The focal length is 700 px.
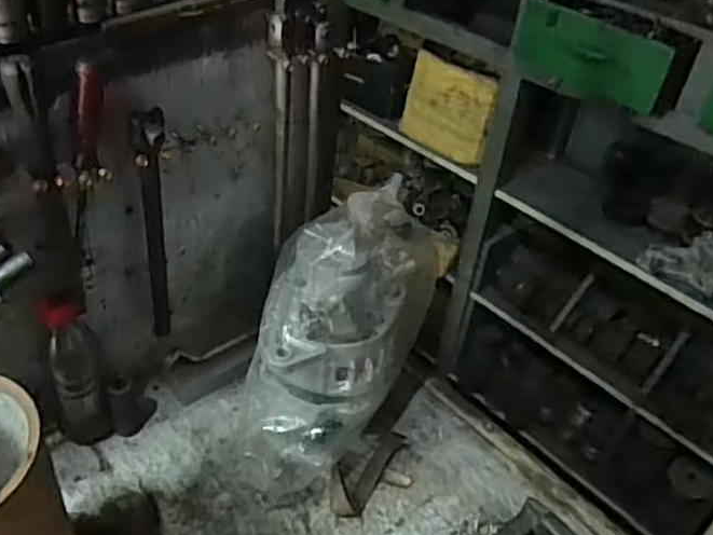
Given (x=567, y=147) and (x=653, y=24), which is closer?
(x=653, y=24)

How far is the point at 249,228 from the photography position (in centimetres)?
77.0

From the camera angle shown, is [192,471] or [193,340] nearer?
[192,471]

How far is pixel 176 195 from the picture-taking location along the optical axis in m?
0.663

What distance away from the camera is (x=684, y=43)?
109.2 cm

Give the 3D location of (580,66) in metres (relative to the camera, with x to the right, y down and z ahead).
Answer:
(0.366, -0.332, 1.180)

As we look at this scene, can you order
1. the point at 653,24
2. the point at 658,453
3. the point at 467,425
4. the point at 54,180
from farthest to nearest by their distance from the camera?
the point at 658,453
the point at 653,24
the point at 467,425
the point at 54,180

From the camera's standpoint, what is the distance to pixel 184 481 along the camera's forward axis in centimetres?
68.8

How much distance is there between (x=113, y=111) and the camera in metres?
0.557

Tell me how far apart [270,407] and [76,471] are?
0.675 feet

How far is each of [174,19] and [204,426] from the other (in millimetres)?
418

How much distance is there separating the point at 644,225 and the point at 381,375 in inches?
37.61

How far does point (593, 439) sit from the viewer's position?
1.629m

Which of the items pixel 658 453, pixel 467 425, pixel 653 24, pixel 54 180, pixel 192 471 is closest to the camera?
pixel 54 180

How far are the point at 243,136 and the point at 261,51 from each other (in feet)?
0.292

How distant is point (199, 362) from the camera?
0.750m

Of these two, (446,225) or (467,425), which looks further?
(446,225)

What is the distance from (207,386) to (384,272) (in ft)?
0.826

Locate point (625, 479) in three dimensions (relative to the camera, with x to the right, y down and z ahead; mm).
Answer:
(566, 450, 1574)

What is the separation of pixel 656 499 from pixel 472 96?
3.022ft

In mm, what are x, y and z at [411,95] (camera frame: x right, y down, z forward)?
(118, -381, 1547)

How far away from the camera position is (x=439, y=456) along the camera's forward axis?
742 mm

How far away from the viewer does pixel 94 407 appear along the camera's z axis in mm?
685
